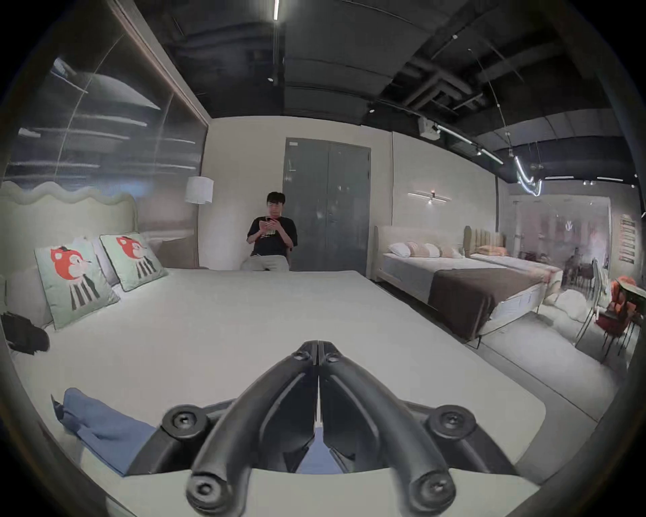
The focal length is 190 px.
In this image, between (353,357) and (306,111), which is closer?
(353,357)

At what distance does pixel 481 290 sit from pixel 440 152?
3.482m

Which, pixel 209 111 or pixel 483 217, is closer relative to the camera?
pixel 209 111

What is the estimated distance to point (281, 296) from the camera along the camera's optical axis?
35.41 inches

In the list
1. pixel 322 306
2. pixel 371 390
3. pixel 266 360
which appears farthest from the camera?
pixel 322 306

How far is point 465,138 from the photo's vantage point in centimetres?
234.1

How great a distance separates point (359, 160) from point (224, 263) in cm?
278.9

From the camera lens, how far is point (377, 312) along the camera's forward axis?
76.4 centimetres

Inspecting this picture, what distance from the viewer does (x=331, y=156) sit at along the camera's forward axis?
2.855m

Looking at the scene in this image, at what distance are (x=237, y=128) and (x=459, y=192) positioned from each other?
4.569m

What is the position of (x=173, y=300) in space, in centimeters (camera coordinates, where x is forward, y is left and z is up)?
(69.4, 68.7, -18.9)

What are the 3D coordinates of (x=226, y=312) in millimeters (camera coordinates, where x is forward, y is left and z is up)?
(671, 379, -207)

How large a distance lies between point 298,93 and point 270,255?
2334 mm

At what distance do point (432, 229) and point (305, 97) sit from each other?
317.3 cm

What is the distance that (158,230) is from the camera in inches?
62.61

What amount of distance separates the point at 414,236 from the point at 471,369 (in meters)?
3.053

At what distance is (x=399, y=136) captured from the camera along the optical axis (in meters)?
2.963

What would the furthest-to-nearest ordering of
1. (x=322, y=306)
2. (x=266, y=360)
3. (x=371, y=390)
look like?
(x=322, y=306) → (x=266, y=360) → (x=371, y=390)

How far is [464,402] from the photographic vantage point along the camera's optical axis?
0.858 feet

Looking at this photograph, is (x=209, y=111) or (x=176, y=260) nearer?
(x=176, y=260)

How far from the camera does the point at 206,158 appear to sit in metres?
2.465

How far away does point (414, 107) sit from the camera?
2647 millimetres

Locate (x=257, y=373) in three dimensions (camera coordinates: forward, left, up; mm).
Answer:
(380, 153, -265)
